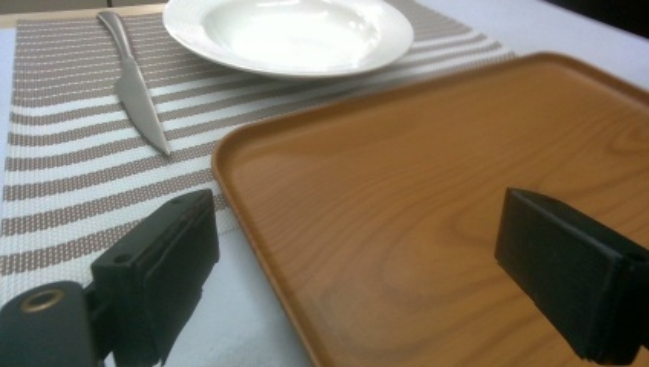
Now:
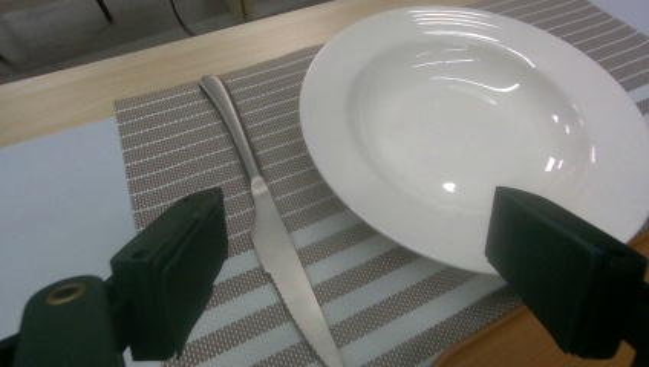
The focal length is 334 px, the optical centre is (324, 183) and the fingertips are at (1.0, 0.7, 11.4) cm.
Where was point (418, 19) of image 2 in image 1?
out of view
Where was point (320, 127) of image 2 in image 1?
[181, 26]
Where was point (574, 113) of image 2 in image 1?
[360, 17]
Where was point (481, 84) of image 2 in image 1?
[302, 13]
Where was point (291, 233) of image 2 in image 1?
[150, 89]
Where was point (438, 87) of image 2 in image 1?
[274, 16]
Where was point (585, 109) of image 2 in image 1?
[369, 14]
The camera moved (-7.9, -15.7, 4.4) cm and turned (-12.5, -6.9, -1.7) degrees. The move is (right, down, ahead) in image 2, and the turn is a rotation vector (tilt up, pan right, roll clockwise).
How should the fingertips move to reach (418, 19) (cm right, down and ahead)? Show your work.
Match in image 1: out of view, so can't triangulate
Depth: about 25.2 cm
Right of the camera: about 7.2 cm
Down from the camera: about -12.6 cm
From the fingertips = (right, down, depth) - fingertips = (7.2, -12.6, 25.2) - (1.0, 0.7, 11.4) = (6.2, -13.3, 13.8) cm
Between the fingers? no
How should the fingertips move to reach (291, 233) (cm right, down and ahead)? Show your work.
Match in image 1: (150, 89)
Lens distortion: small
With the camera's turn undone = (150, 89) rotated by (12.5, 6.9, 1.7) degrees = (189, 7)
Shift in y = 7 - 233 = -226 px
Pixels from centre = 7 - 183 = -176 px
Depth = (focal length * move down - pixels from centre * move ahead) / shift = (334 * (-15.7) - (-176) * 4.4) / (-226) = (-5243.8 - (-774.4)) / (-226) = -4469.4 / (-226) = 19.8 cm
Right of the camera = (x - centre x) * depth / focal length = (291 - 324) * 19.8 / 334 = -2.0 cm
Down from the camera = (y - centre y) * depth / focal length = (233 - 183) * 19.8 / 334 = 3.0 cm
From the fingertips = (right, down, depth) - fingertips = (-2.0, 3.0, 19.8) - (1.0, 0.7, 11.4) = (-3.0, 2.3, 8.4) cm
Between the fingers? no
